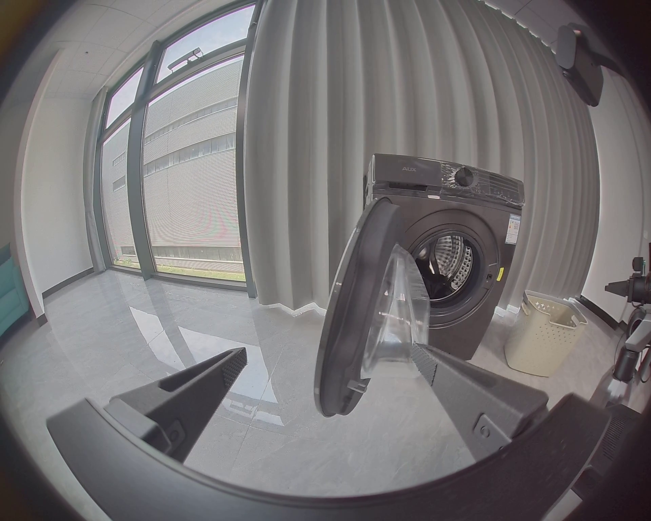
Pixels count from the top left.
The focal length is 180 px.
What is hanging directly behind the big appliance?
A long grey curtain
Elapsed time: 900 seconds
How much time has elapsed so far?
900 seconds have elapsed.
dist the open door near column 353, row 305 to pixel column 272, row 281? I need it in cm. A rough figure will do. Digits only.
100
Find the distance between pixel column 260, row 179 and the camera. I need it in cm. A rough figure will do. Digits only.
91
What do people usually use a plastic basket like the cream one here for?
It is normally used for holding or carrying laundry.
Is pixel column 272, row 281 nearer to the camera than the open door near column 353, row 305, or the other way round?
open door near column 353, row 305
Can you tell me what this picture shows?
A gripper's two jaws reach toward the open door of a dark front-loading washing machine in a bright room with grey curtains and tall windows.
